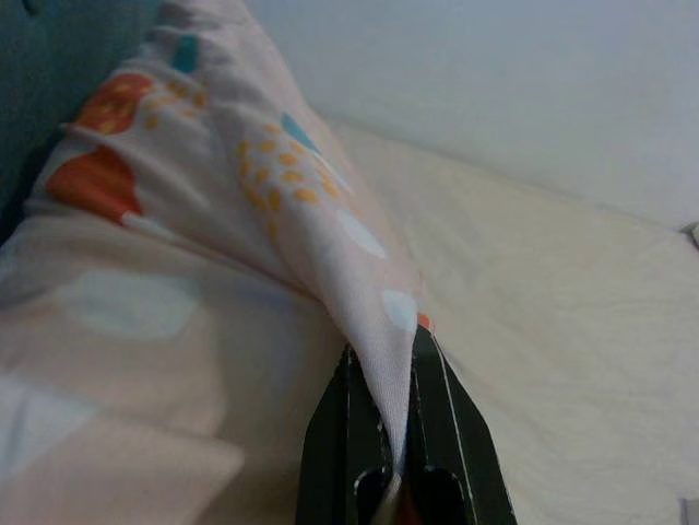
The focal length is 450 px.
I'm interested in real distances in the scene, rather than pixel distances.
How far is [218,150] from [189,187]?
1.8cm

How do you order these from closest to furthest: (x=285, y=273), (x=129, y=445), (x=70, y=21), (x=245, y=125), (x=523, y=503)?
(x=129, y=445) < (x=285, y=273) < (x=245, y=125) < (x=70, y=21) < (x=523, y=503)

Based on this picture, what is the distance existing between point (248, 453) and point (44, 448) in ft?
0.122

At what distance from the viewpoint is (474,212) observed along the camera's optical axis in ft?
2.698

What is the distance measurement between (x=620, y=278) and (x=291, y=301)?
94.3cm

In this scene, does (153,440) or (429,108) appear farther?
(429,108)

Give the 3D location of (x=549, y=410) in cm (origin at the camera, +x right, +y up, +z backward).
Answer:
(25.6, -19.5, -56.6)

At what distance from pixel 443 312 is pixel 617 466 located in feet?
0.940

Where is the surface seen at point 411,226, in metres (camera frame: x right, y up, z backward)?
(0.096, 0.054, -0.718)

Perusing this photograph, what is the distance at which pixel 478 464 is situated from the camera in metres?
0.068

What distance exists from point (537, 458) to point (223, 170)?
51.2 centimetres

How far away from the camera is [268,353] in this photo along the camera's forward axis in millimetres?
110

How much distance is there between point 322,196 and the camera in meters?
0.116

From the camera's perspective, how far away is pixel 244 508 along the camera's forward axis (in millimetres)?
81

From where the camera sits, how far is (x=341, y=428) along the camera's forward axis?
0.246ft

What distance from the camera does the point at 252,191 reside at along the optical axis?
0.133 m

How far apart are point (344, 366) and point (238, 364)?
3.9 cm

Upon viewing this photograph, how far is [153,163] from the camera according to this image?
16.4 centimetres

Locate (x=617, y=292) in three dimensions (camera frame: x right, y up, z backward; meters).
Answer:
(0.510, -0.062, -0.841)

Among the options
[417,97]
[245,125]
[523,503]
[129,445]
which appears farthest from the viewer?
[417,97]

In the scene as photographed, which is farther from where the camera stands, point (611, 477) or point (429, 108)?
point (429, 108)

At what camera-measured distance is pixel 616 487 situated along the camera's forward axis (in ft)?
1.729

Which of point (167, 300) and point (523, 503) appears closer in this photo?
point (167, 300)
